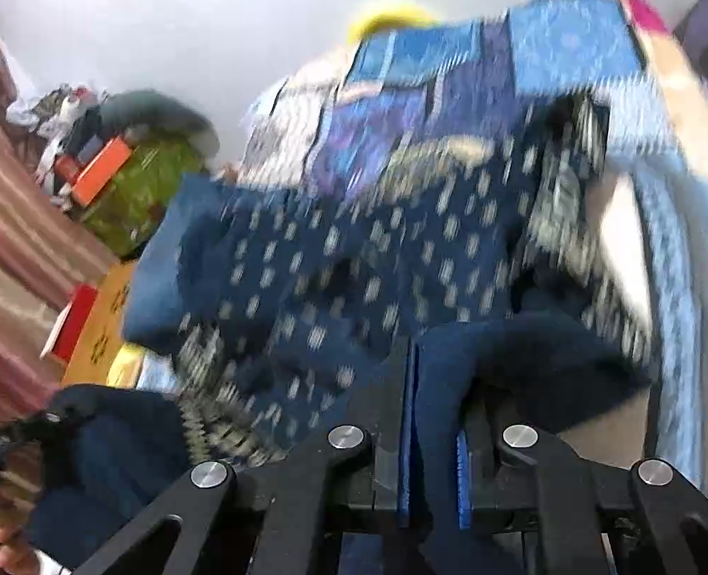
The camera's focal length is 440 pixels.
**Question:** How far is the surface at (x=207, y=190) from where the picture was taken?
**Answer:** Roughly 60.5 centimeters.

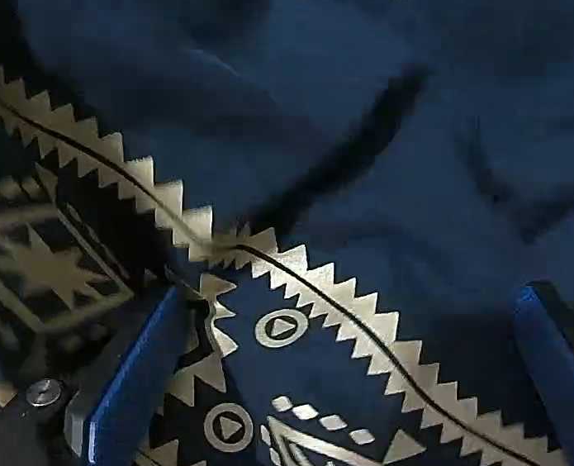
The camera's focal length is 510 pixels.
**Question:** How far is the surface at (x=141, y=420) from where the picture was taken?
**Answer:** Roughly 9.1 centimeters.

